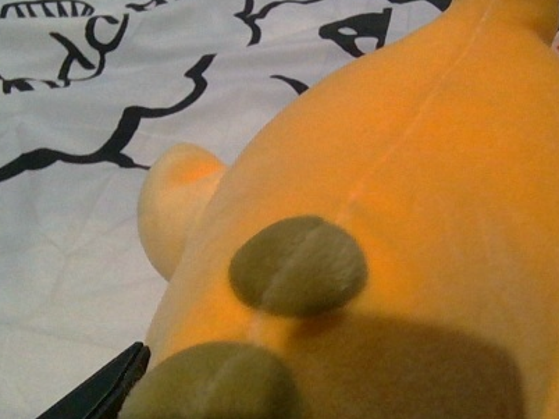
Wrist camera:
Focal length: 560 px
Query: lateral delta fingertips to the black-and-white sheet at (36, 181)
[meters]
Result: left 0.167
Query: After a 0.08 metres push forward along its pointing axis, is the end effector still shy of the black-and-white sheet at (36, 181)?
Result: Yes.
